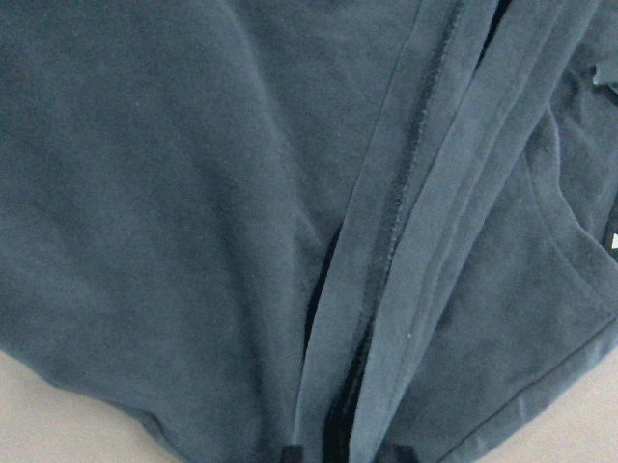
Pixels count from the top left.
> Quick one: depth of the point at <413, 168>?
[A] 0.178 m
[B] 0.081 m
[A]
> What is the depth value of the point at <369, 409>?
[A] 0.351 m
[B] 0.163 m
[B]
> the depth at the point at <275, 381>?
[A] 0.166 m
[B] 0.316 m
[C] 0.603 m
[A]
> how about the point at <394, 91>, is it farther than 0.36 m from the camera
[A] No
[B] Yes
[A]
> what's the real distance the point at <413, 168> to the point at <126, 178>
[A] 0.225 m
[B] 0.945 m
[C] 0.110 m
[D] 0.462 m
[C]
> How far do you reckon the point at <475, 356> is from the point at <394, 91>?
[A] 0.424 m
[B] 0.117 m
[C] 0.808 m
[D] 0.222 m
[B]
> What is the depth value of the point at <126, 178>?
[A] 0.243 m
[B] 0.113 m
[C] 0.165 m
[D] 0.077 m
[C]
